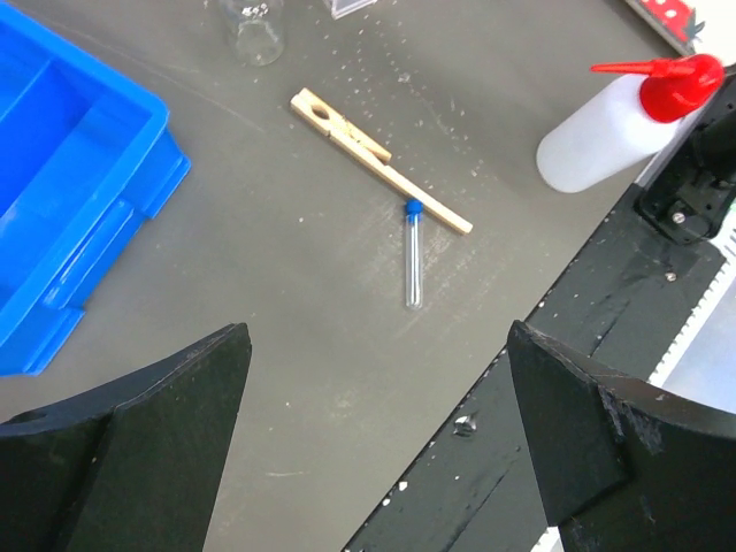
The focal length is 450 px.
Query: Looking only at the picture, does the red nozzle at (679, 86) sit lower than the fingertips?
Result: No.
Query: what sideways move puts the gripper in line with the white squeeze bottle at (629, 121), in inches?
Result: Close to 6.6 inches right.
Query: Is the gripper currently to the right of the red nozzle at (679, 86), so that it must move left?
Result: No
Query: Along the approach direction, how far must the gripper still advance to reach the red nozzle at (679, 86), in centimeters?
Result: Around 18.0 centimeters forward.
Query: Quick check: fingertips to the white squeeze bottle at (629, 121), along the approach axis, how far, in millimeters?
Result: Close to 192 millimeters.
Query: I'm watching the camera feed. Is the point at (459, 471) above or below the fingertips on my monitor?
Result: The point at (459, 471) appears below the fingertips in the camera image.
